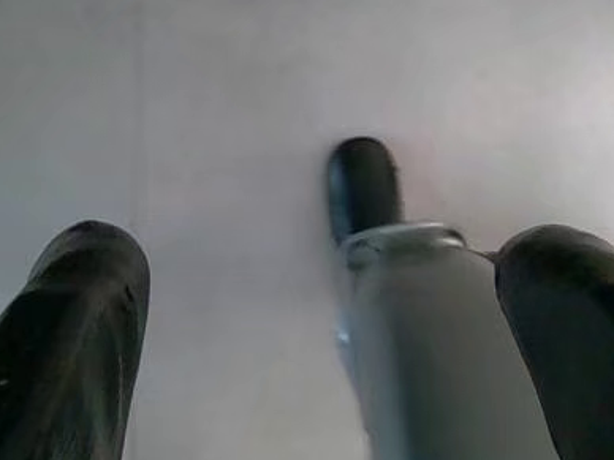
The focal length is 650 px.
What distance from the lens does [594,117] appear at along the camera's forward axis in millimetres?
604

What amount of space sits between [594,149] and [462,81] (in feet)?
0.458

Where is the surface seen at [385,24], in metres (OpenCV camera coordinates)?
(0.071, -0.186, 0.585)

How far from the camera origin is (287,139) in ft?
1.980

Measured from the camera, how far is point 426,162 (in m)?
0.605

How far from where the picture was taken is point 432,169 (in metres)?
0.607

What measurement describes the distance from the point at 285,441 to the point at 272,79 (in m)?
0.363

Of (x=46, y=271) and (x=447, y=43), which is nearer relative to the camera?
(x=46, y=271)

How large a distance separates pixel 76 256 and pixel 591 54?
60.5 centimetres

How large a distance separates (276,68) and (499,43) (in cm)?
20.4

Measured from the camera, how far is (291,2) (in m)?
0.582

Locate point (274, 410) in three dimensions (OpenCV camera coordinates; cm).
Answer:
(-3.3, 18.3, 65.6)

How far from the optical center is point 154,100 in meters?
0.597

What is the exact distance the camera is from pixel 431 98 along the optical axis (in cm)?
59.7

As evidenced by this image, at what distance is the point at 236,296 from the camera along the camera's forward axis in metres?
0.630

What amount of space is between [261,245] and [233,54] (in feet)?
0.594

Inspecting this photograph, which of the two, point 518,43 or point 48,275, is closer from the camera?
point 48,275

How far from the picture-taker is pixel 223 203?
2.013 feet

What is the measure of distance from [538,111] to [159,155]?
0.356 m

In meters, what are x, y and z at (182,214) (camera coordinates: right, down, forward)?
(-0.119, -0.015, 0.615)

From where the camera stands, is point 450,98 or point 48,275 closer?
point 48,275
